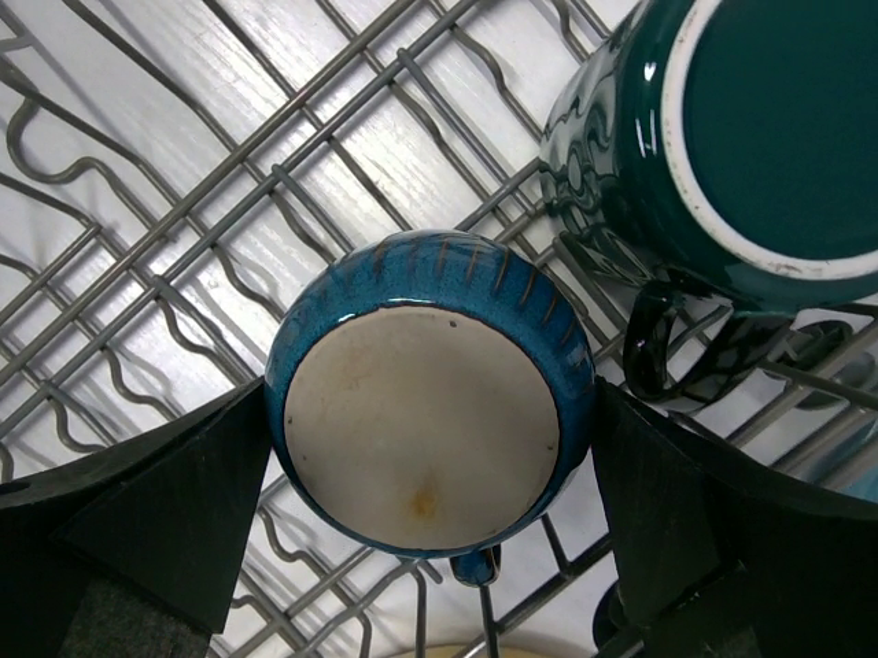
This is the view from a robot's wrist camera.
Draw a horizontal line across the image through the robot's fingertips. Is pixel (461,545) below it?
Yes.
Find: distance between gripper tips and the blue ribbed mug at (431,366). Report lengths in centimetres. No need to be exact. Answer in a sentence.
It's 4 cm.
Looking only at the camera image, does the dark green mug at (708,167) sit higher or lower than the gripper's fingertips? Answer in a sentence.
The dark green mug at (708,167) is higher in the camera image.
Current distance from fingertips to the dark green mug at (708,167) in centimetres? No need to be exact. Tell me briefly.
About 9 cm straight-line.
